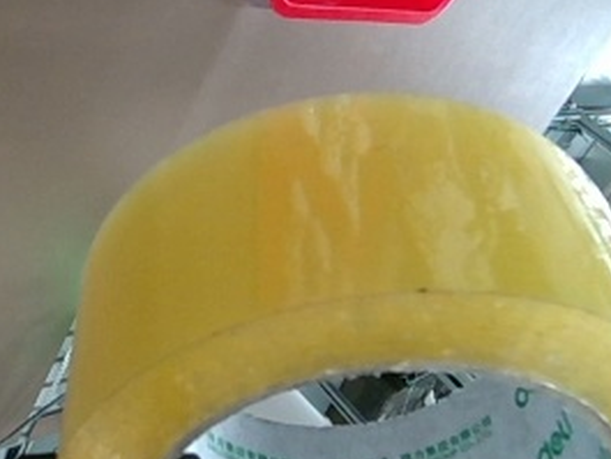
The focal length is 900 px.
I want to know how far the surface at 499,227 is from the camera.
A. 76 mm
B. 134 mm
B. 134 mm
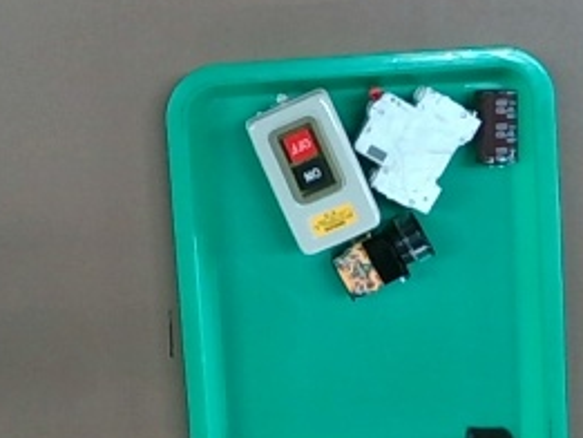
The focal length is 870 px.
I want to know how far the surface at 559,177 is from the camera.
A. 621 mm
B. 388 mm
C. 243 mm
A. 621 mm
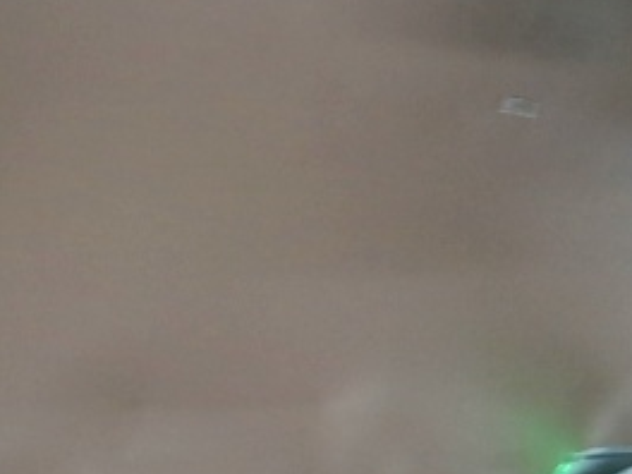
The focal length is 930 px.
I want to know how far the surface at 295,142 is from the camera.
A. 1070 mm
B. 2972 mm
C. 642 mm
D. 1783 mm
C. 642 mm
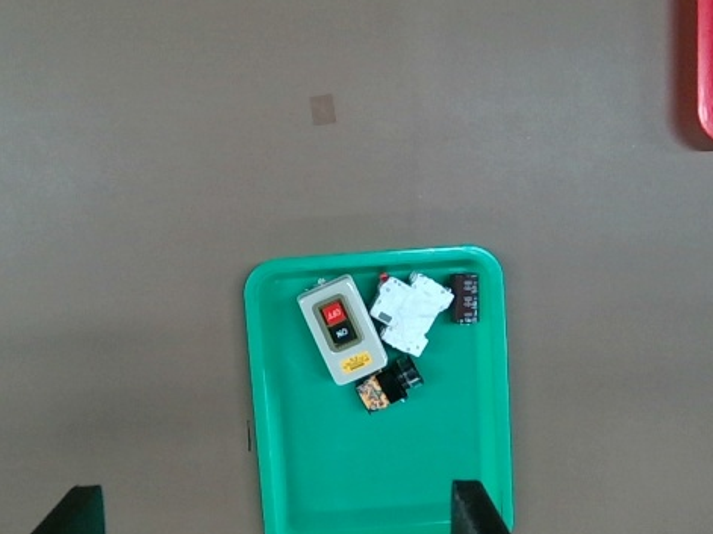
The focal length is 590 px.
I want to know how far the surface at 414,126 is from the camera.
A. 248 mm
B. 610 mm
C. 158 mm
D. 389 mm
B. 610 mm
